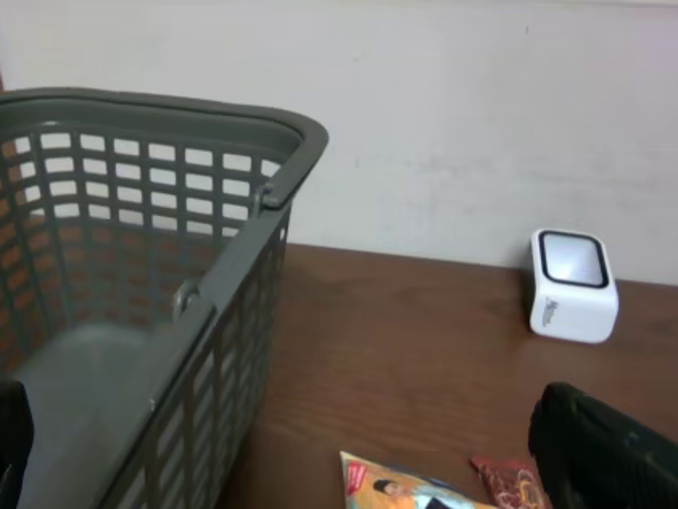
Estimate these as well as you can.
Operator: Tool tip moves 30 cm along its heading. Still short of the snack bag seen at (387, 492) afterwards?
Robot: nope
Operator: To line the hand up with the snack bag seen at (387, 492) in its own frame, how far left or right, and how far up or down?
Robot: The gripper should go 0.077 m right and 0.258 m down.
